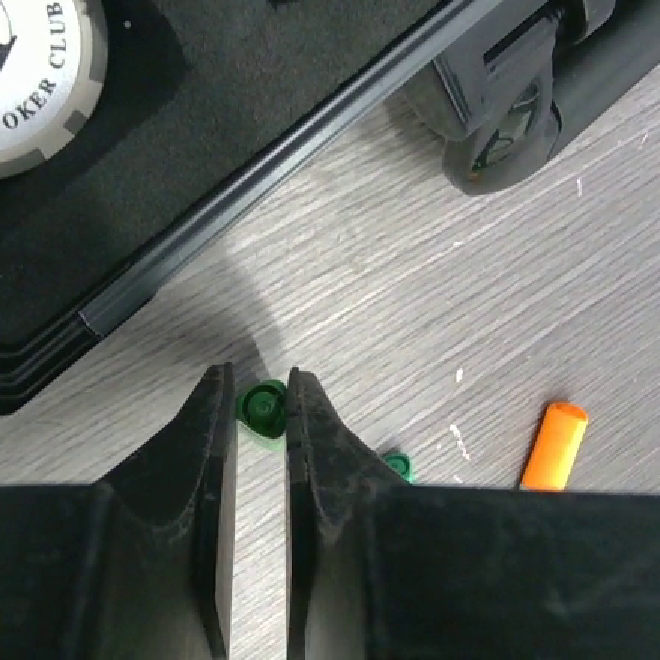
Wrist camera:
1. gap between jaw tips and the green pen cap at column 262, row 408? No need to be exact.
12 mm.
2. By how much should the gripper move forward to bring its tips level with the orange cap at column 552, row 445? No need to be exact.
17 mm.
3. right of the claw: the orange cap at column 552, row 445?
Yes.
